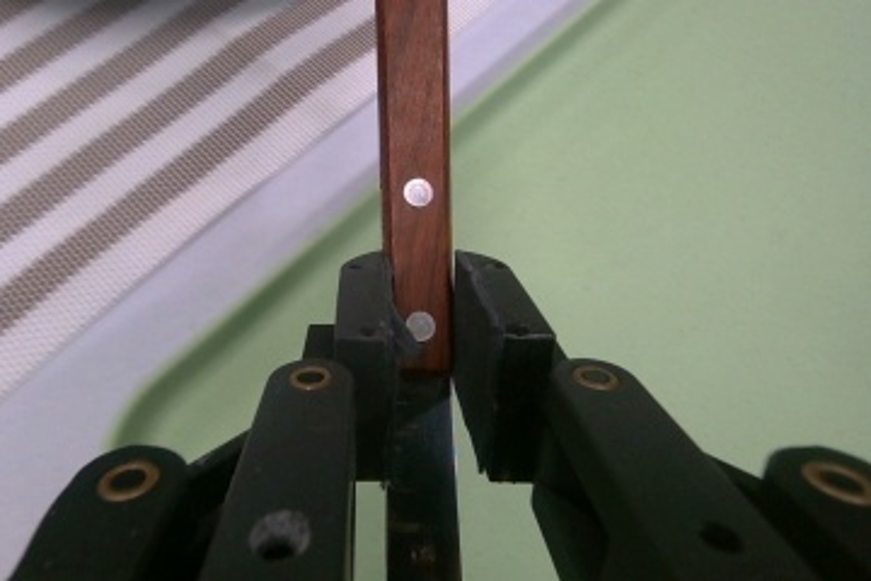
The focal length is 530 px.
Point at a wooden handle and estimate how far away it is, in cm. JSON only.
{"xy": [419, 279], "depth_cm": 9.8}
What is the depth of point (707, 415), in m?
0.16
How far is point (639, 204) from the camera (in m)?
0.18
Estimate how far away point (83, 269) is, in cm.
15.7
